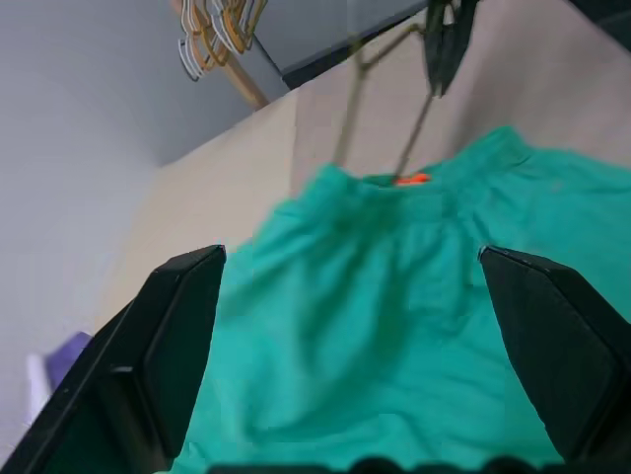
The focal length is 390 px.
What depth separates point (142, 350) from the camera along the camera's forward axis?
0.202 ft

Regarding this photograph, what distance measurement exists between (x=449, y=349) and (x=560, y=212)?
129 millimetres

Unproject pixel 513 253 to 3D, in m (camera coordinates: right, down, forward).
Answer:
(0.049, 0.004, 0.093)

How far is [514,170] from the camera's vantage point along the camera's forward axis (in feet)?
1.05

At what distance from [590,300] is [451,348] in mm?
211

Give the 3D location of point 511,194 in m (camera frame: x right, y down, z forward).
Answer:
(0.159, -0.036, 0.308)

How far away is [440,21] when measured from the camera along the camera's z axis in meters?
0.28

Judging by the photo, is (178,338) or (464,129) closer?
(178,338)

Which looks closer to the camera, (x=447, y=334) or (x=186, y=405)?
(x=186, y=405)

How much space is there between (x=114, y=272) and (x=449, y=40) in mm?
635

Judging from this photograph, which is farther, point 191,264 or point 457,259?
point 457,259

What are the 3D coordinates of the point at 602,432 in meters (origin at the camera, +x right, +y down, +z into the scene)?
(0.049, 0.033, 0.064)

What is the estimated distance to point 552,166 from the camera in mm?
301

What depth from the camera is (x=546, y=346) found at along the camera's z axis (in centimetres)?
7.7

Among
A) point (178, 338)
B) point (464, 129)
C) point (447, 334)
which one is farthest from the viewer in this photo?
point (464, 129)

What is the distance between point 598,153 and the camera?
11.69 inches

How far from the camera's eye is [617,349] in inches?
2.39

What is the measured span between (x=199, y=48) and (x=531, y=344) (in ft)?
2.19

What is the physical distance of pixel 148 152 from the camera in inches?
33.47

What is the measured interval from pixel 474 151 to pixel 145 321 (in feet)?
1.12

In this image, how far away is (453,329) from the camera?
0.894 feet

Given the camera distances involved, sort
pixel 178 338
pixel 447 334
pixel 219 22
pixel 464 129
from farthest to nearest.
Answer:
pixel 219 22 → pixel 464 129 → pixel 447 334 → pixel 178 338

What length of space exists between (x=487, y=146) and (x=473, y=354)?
0.602 ft
